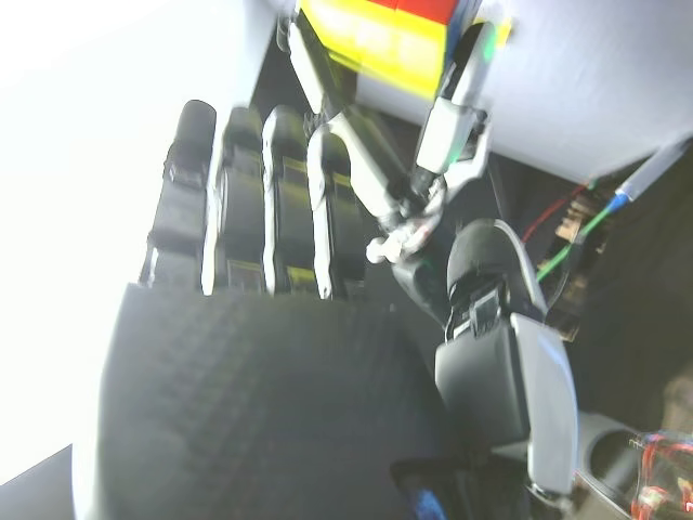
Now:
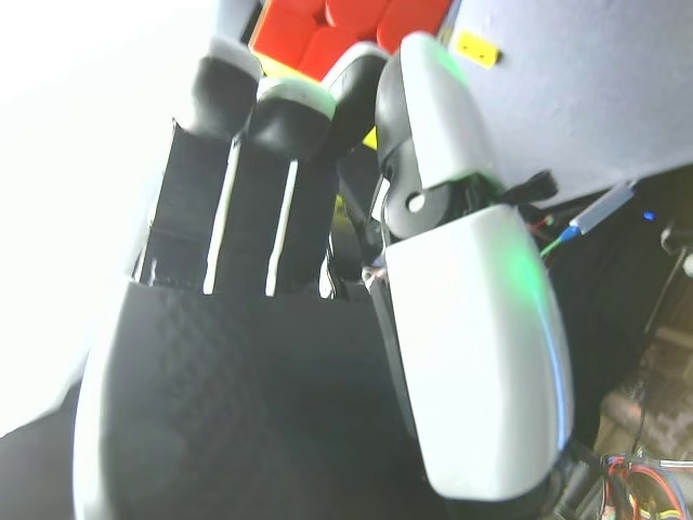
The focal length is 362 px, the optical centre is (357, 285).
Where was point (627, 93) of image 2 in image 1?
[649, 52]
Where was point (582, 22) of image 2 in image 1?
out of view
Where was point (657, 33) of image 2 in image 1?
out of view
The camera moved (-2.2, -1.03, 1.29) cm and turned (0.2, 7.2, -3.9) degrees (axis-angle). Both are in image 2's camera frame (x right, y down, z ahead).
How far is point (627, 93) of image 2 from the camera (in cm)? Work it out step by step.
In image 1: (649, 52)
Lens distortion: too large to triangulate
Depth ≈ 36.7 cm
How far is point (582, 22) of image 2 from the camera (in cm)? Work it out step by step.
In image 1: out of view, so can't triangulate
Depth ≈ 30.4 cm
